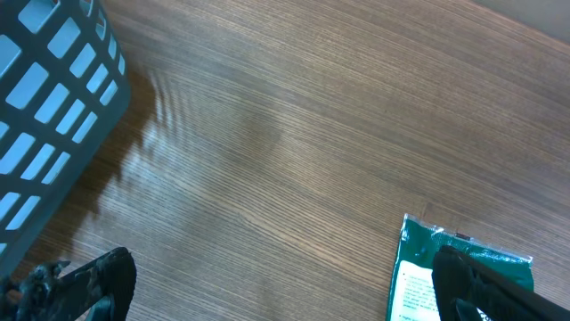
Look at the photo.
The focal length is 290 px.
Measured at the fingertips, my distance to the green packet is 220 mm.
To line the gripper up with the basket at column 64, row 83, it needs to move 142 mm to the left.
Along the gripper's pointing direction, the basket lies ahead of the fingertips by 117 mm.
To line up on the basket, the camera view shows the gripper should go up.
